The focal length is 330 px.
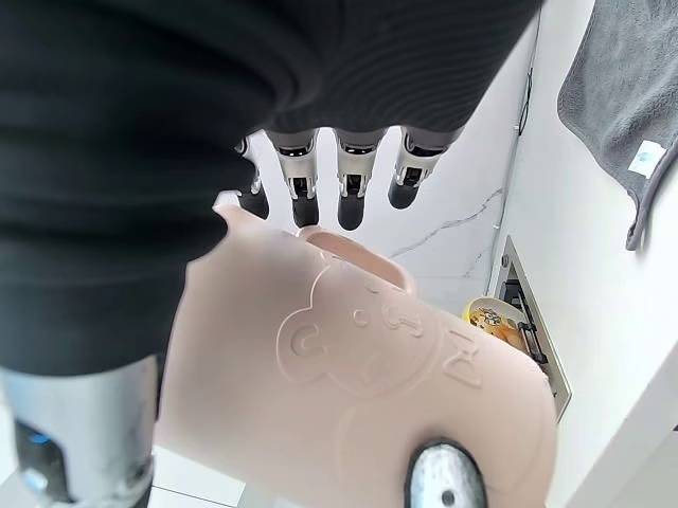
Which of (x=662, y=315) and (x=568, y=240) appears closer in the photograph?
(x=662, y=315)

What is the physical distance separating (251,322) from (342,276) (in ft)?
0.113

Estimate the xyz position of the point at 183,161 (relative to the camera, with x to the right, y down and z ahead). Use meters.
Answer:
(-0.021, -0.017, 0.050)

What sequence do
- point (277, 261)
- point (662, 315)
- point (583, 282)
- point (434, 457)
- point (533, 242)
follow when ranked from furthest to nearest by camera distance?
point (533, 242) → point (583, 282) → point (662, 315) → point (277, 261) → point (434, 457)

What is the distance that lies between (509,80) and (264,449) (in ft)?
2.514

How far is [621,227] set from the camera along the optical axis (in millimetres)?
319

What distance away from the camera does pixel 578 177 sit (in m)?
0.411

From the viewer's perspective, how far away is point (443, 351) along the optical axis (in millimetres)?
102

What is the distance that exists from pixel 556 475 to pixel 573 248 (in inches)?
11.09

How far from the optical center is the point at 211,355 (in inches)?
3.80

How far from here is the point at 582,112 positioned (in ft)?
1.280

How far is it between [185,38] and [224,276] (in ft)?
0.233

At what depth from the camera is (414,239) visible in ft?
2.821

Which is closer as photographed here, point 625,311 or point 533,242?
point 625,311

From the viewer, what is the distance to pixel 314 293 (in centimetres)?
10.7

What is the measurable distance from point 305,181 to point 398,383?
0.307 ft

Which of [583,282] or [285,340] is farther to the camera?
[583,282]

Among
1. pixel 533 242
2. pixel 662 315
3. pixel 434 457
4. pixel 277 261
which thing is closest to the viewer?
pixel 434 457

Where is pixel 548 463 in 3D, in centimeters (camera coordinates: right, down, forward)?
(6.4, 5.3, 9.3)

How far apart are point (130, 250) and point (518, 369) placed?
114 mm

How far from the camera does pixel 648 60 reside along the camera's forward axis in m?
0.276

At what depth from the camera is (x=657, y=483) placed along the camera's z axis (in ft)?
1.237

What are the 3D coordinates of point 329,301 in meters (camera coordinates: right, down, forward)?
(0.003, 0.009, 0.106)
